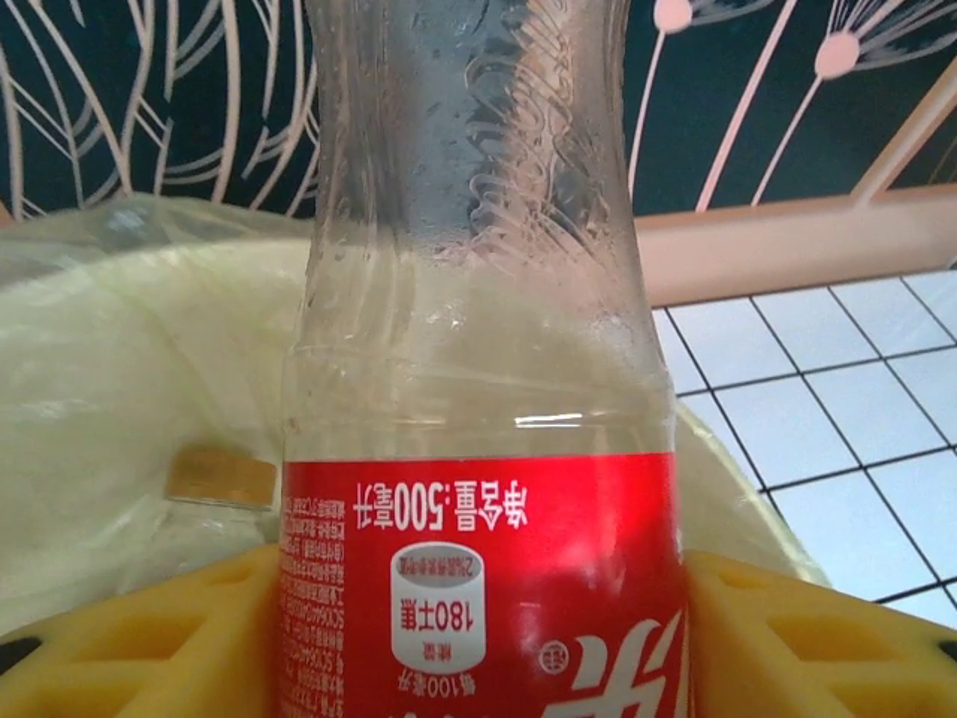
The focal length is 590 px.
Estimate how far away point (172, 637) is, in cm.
7.1
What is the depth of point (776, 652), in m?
0.061
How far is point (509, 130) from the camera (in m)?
0.076
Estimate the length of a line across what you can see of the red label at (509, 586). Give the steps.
Real span ~ 5.1 cm
Opposite edges: (281, 586), (684, 586)
Span in the image = 684 - 281 = 403 px
